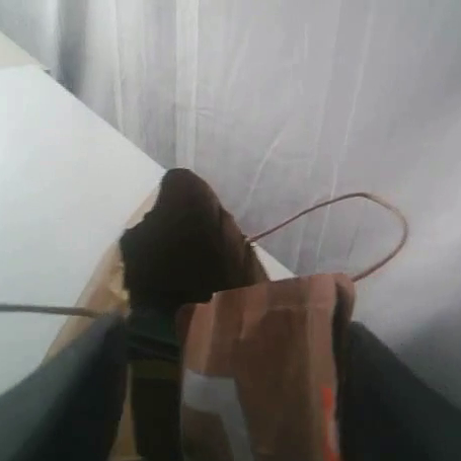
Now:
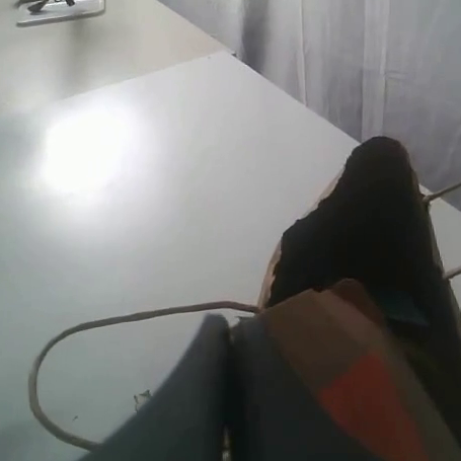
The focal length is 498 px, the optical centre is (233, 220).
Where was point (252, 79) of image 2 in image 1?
[64, 102]
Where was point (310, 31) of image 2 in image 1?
[127, 61]
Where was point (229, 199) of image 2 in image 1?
[21, 228]
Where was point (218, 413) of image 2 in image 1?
on the gripper
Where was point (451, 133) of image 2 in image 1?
[253, 171]
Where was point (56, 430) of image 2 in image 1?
out of view
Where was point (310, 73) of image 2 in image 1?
[127, 102]
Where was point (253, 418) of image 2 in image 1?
on the gripper
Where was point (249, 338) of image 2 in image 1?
on the gripper
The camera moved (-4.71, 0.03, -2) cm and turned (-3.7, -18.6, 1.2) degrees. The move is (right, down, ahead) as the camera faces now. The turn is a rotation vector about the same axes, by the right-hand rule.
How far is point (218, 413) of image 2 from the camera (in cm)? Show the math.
In image 1: it moves with the camera, so can't triangulate
Depth ≈ 8.1 cm
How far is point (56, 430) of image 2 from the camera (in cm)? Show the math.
In image 1: out of view, so can't triangulate
Depth ≈ 49.5 cm
